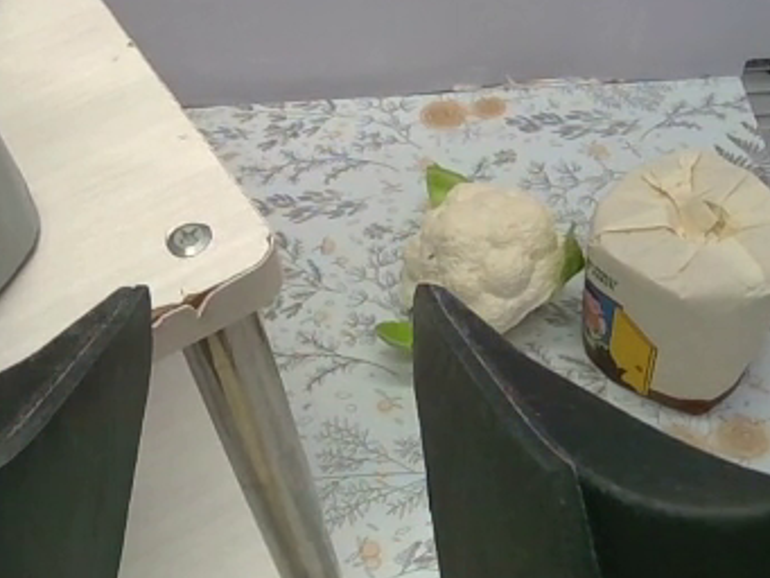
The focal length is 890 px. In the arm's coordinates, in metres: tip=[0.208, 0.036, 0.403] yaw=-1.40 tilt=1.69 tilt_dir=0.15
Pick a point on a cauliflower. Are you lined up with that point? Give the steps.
Cauliflower: at (486, 251)
Spot straight below the gripper: below the image
Error right in the image ≈ 0.070 m
Error up in the image ≈ 0.288 m
Image right, in the arm's axes = (cos(yaw), sin(yaw)) = (cos(-1.40), sin(-1.40)) = (0.170, -0.985)
Image up, in the arm's axes = (-sin(yaw), cos(yaw)) = (0.985, 0.170)
Move = error right × image right + error up × image up = 0.070 × (0.170, -0.985) + 0.288 × (0.985, 0.170) = (0.296, -0.020) m
Target = tip + move = (0.208, 0.036) + (0.296, -0.020) = (0.504, 0.016) m
Distance to move = √(0.296² + (-0.020)²) = 0.297 m
Lined up (within 0.02 m)? 0.297 ≥ 0.02, so no
